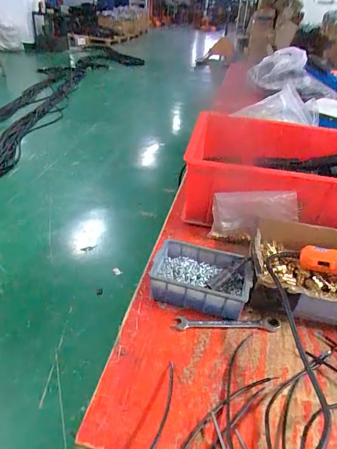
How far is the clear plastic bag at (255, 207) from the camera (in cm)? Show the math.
Edge pixels: (212, 217), (298, 213)
Actual size across the line of sight ≈ 16.2 cm
Apparent size = √((298 − 212)² + (217 − 213)²) = 86 px
Focal length ≈ 330 px
Depth = focal length × actual size / apparent size = 330 × 16.2 / 86 = 62.2 cm
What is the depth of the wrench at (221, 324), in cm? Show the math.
Edge pixels: (175, 323), (280, 325)
Actual size across the line of sight ≈ 15.2 cm
Apparent size = √((280 − 175)² + (325 − 323)²) = 105 px
Depth = focal length × actual size / apparent size = 330 × 15.2 / 105 = 47.8 cm
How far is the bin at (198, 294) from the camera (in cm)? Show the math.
Edge pixels: (151, 268), (250, 291)
Actual size across the line of sight ≈ 15.8 cm
Apparent size = √((250 − 151)² + (291 − 268)²) = 102 px
Depth = focal length × actual size / apparent size = 330 × 15.8 / 102 = 51.1 cm
